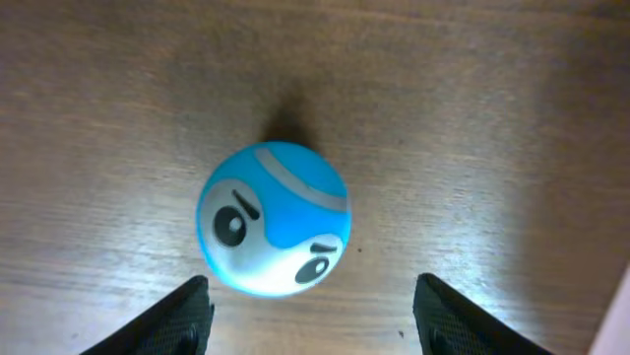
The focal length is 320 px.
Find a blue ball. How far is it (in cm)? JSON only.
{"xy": [274, 221], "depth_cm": 10.0}
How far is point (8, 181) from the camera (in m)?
0.173
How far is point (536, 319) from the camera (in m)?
0.174
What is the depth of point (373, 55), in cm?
13.2
